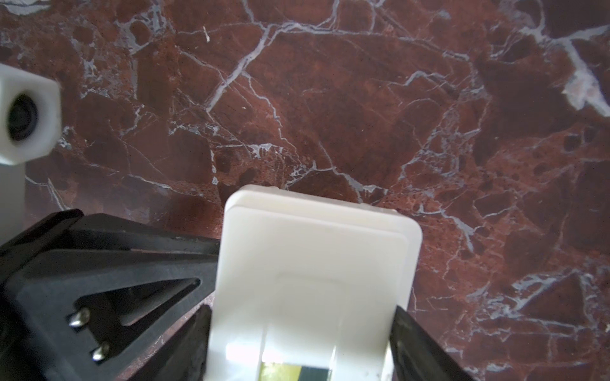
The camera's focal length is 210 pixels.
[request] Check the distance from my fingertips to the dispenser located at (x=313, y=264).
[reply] Estimated at 26 mm.
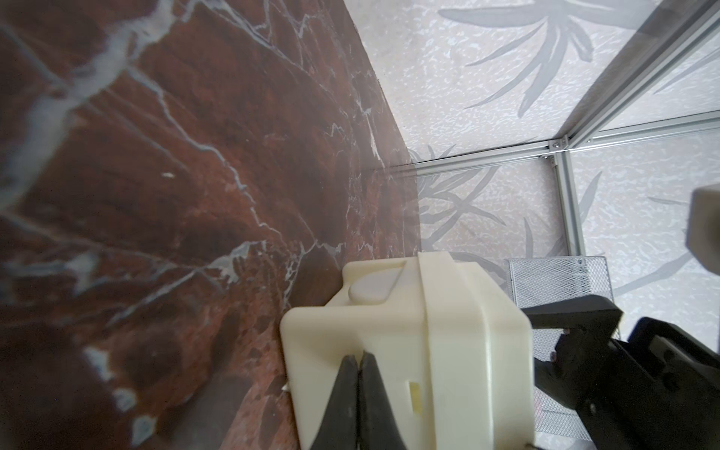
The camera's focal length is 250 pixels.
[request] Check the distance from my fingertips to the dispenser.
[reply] Estimated at 20 mm.
